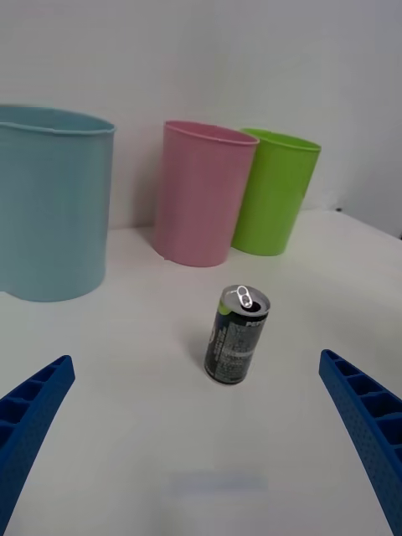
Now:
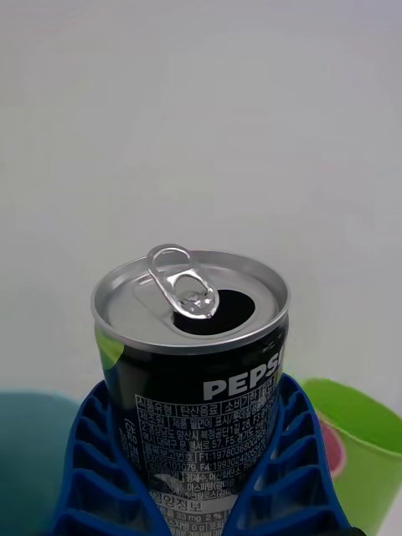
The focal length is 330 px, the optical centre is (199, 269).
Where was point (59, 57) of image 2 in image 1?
out of view
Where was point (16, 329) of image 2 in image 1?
[20, 74]
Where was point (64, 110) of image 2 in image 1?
out of view
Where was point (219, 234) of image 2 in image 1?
out of view
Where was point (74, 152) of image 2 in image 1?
out of view
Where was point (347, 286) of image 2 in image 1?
[273, 42]
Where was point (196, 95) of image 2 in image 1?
out of view
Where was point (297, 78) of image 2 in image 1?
out of view
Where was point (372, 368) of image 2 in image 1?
[305, 127]
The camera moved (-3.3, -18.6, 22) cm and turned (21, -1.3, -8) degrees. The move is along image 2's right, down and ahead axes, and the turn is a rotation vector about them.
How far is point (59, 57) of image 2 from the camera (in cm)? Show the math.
Match in image 1: out of view, so can't triangulate
Depth by eye: about 31.0 cm
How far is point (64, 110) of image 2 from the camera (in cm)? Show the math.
Match in image 1: out of view, so can't triangulate
Depth by eye: about 31.5 cm
